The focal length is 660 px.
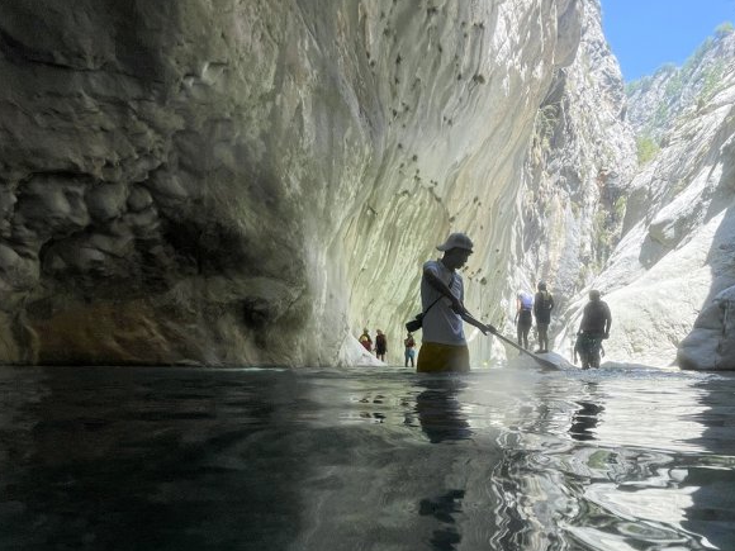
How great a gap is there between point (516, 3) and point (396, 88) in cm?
592

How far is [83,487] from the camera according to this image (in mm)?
1144

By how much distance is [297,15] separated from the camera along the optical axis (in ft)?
21.5

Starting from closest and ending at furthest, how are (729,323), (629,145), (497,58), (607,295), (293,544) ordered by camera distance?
1. (293,544)
2. (729,323)
3. (497,58)
4. (607,295)
5. (629,145)

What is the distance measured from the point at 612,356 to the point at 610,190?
2783 cm

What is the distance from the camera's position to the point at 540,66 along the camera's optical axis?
16.1 m

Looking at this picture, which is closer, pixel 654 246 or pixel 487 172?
pixel 487 172

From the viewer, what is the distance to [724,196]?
19.2m

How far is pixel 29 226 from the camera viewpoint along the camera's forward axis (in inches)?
208

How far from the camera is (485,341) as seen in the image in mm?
18024

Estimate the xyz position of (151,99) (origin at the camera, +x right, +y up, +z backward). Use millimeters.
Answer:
(-1769, 1441, -5382)

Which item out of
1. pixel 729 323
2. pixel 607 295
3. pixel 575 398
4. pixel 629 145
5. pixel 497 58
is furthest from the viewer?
pixel 629 145

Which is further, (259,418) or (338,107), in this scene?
(338,107)

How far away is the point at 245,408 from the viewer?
7.80 feet

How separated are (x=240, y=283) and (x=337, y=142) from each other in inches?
87.6

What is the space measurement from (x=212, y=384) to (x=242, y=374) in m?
1.10

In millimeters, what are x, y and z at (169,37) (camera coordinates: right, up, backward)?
(-1600, 1921, -5315)

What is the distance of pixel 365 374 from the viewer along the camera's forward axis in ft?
17.6

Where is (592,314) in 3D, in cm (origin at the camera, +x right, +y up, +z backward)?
(345, -61, -1012)

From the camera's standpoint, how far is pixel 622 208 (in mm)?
40046

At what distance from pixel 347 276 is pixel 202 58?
486cm

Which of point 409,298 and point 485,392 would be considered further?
point 409,298

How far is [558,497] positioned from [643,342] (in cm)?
1635
